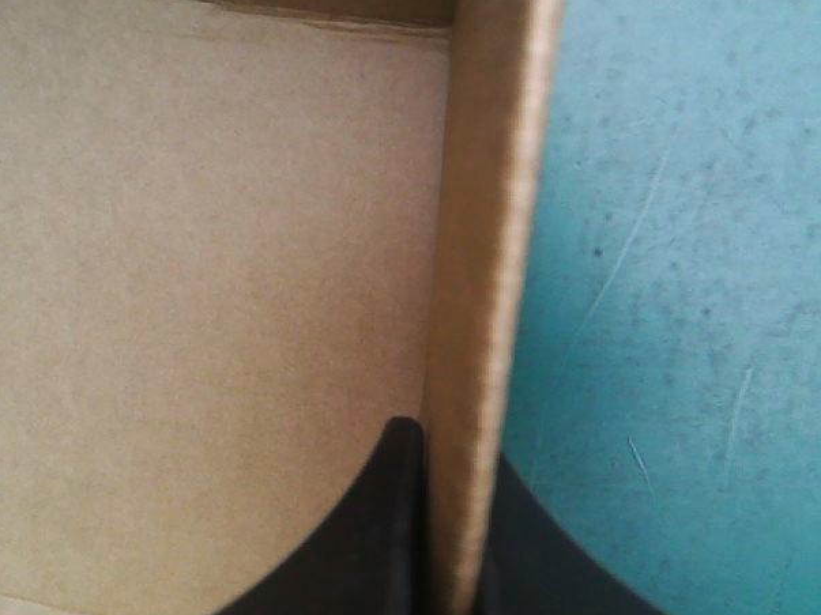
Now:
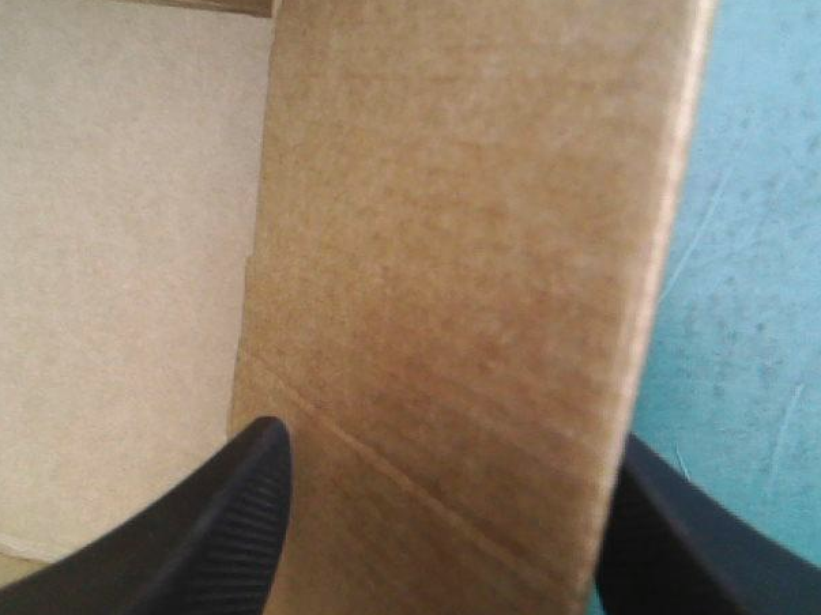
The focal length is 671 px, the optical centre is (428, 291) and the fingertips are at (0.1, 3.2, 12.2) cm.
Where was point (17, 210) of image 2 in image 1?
out of view
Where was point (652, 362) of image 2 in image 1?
[599, 352]
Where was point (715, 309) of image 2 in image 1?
[660, 295]
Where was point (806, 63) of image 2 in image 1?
[739, 42]
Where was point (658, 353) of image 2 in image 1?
[605, 342]
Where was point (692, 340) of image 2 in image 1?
[639, 328]
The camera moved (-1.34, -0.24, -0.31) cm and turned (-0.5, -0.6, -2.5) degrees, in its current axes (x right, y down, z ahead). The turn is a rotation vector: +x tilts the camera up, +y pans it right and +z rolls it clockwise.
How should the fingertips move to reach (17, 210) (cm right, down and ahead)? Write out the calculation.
Same point in image 1: out of view, so can't triangulate
Depth ≈ 21.0 cm
Right of the camera ≈ -12.7 cm
Down from the camera ≈ -2.5 cm
Offset = (right, down, depth) - fingertips = (-12.7, -2.5, 21.0) - (0.1, 3.2, 12.2) = (-12.8, -5.7, 8.8) cm
Is that point where the fingertips would close? no
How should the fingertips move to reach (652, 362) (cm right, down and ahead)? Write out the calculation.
Same point in image 1: (599, 352)
Lens distortion: small
With the camera's turn undone = (599, 352) rotated by (0.5, 0.6, 2.5) degrees = (604, 354)
Shift in x = 604 - 652 = -48 px
Pixels from centre = 604 - 428 = 176 px
Depth = (focal length * move right - pixels from centre * move ahead) / shift = (671 * (-1.34) - 176 * (-0.31)) / (-48) = (-899.14 - (-54.56)) / (-48) = -844.58 / (-48) = 17.6 cm
Right of the camera = (x - centre x) * depth / focal length = (652 - 428) * 17.6 / 671 = 5.9 cm
Down from the camera = (y - centre y) * depth / focal length = (362 - 291) * 17.6 / 671 = 1.9 cm
Offset = (right, down, depth) - fingertips = (5.9, 1.9, 17.6) - (0.1, 3.2, 12.2) = (5.8, -1.3, 5.4) cm
Is that point where the fingertips would close? no
